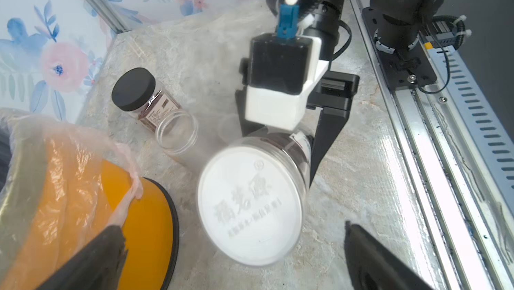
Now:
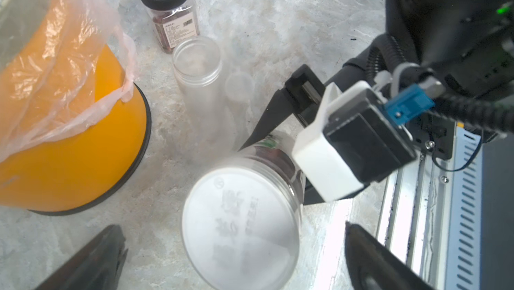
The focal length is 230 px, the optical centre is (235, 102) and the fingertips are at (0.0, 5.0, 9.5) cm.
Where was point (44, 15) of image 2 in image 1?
[45, 168]
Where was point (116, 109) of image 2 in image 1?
[133, 208]
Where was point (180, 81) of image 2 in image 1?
[172, 155]
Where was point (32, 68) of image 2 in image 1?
[52, 213]
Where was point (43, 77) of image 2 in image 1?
[62, 215]
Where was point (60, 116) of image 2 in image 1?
[88, 239]
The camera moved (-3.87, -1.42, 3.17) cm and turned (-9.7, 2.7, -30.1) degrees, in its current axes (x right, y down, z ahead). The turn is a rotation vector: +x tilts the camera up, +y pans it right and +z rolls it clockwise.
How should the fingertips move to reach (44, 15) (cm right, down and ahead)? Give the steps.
Match in image 1: (45, 168)
Lens distortion: small, but non-square pixels can throw off triangulation
Depth ~ 17.0 cm
Right of the camera ~ -14.1 cm
Down from the camera ~ -6.1 cm
From the fingertips = (right, down, depth) - fingertips = (-14.1, -6.1, 17.0) - (0.0, 5.0, 9.5) = (-14.1, -11.1, 7.5) cm
Would closing now pinch that exact spot? no
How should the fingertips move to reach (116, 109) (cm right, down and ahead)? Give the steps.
Match in image 1: (133, 208)
Lens distortion: small, but non-square pixels can throw off triangulation
Depth ~ 27.6 cm
Right of the camera = (x - centre x) * depth / focal length = (116 - 235) * 27.6 / 230 = -14.3 cm
Down from the camera = (y - centre y) * depth / focal length = (109 - 102) * 27.6 / 230 = 0.8 cm
From the fingertips = (right, down, depth) - fingertips = (-14.3, 0.8, 27.6) - (0.0, 5.0, 9.5) = (-14.3, -4.2, 18.1) cm
Would closing now pinch that exact spot? no
